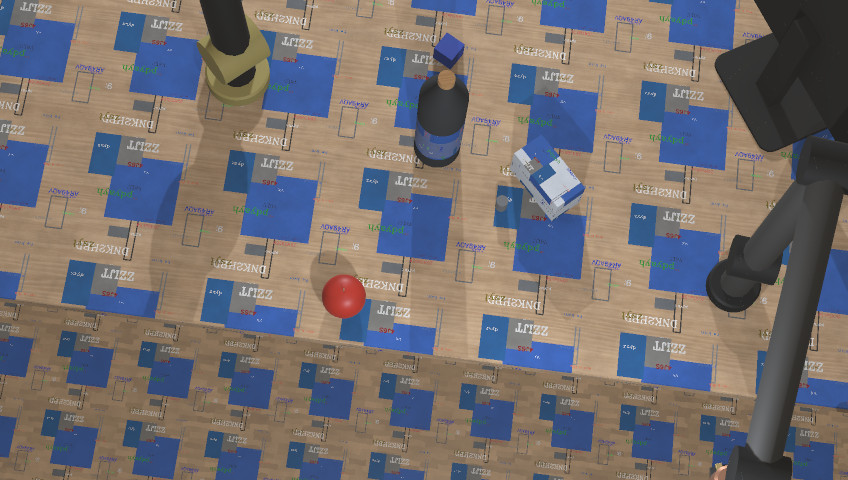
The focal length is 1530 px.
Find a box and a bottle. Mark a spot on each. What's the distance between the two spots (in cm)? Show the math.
Box: pixel (547, 177), depth: about 281.0 cm
Bottle: pixel (440, 119), depth: about 267.2 cm
Gap in the image plane: about 21.9 cm
Depth gap = 281.0 - 267.2 = 13.8 cm
Straight-line distance = sqrt(gap in the image plane^2 + depth gap^2) = sqrt(21.9^2 + 13.8^2) = 25.9 cm
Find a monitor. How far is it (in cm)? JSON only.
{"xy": [775, 82], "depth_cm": 288.2}
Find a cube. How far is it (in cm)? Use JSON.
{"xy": [448, 51], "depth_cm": 292.3}
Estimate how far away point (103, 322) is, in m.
3.60
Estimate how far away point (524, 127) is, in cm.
292.6
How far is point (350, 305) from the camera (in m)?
2.73
